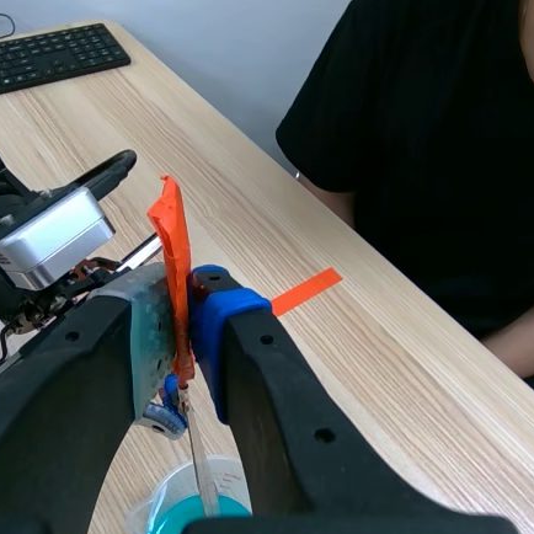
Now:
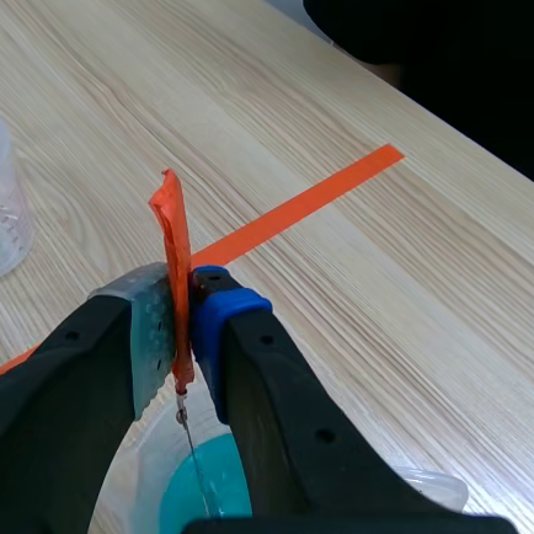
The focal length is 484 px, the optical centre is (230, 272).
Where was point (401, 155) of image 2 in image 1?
[340, 278]
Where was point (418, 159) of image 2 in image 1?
[353, 282]
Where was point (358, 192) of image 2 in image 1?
[304, 307]
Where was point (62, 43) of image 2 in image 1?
[83, 164]
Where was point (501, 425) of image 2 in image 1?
hidden
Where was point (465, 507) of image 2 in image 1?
out of view
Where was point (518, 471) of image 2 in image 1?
hidden
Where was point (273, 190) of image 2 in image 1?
hidden
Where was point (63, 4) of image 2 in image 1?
[85, 129]
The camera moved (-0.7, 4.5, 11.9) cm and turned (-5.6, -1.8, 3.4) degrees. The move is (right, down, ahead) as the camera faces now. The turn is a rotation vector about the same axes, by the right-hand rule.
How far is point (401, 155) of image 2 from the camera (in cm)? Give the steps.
Same point in image 1: (340, 278)
Lens distortion: small
With the camera's turn undone = (340, 278) rotated by (5.6, 1.8, -3.4) degrees = (355, 223)
Shift in y = 223 - 155 = 68 px
Pixels from centre = 223 - 272 = -49 px
Depth = (focal length * move down - pixels from centre * move ahead) / shift = (484 * 4.5 - (-49) * 11.9) / 68 = (2178 - (-583.1)) / 68 = 2761.1 / 68 = 40.6 cm
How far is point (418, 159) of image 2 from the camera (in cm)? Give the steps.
Same point in image 1: (353, 282)
Lens distortion: small
With the camera's turn undone = (353, 282) rotated by (5.6, 1.8, -3.4) degrees = (369, 227)
Shift in y = 227 - 159 = 68 px
Pixels from centre = 227 - 272 = -45 px
Depth = (focal length * move down - pixels from centre * move ahead) / shift = (484 * 4.5 - (-45) * 11.9) / 68 = (2178 - (-535.5)) / 68 = 2713.5 / 68 = 39.9 cm
